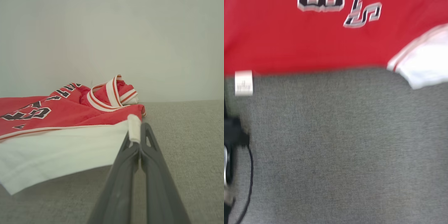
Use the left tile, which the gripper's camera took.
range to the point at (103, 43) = 17.4 in
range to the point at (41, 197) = 5.4 in
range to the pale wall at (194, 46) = 15.0 in
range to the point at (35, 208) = 5.1 in
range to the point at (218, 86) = 15.8 in
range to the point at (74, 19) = 17.2 in
